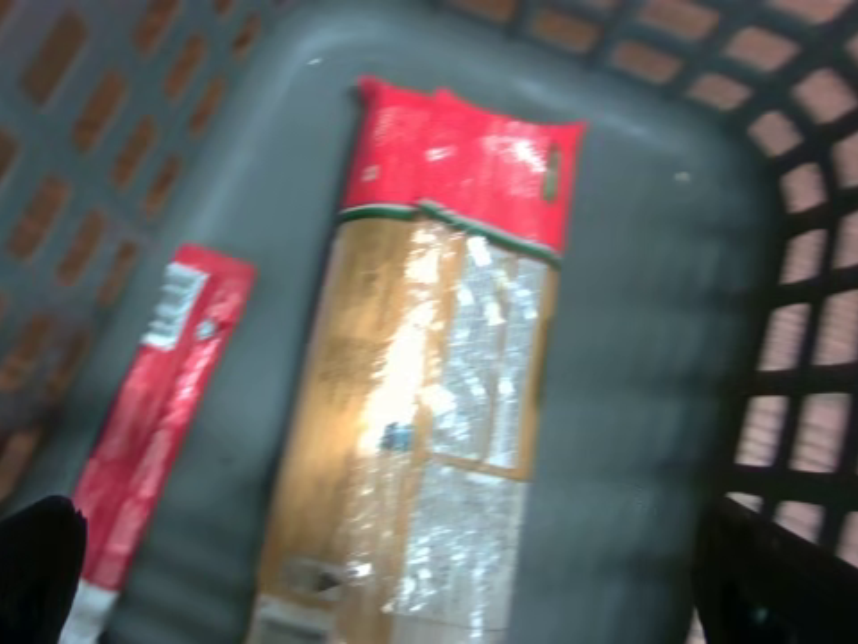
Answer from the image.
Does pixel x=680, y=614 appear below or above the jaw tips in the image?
below
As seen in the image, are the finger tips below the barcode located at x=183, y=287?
yes
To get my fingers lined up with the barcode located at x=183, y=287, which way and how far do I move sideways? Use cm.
left 7.5 cm
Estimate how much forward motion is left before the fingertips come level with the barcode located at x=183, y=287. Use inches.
approx. 5.4 in
